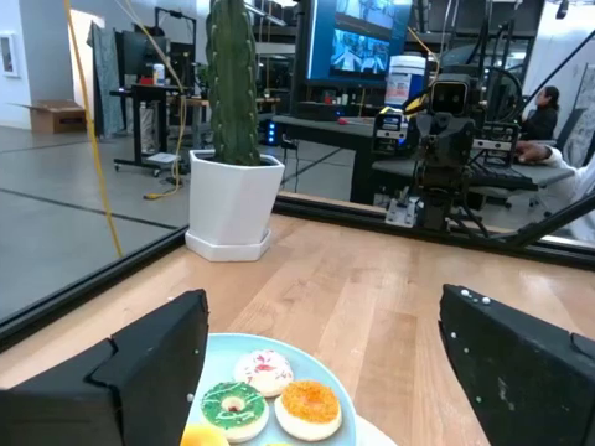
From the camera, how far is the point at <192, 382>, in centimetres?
9.0
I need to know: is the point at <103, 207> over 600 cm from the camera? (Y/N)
N
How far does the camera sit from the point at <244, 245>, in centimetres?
56.6
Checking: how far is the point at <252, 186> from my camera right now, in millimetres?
534
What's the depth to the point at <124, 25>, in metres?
4.983
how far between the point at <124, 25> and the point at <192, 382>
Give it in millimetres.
5919
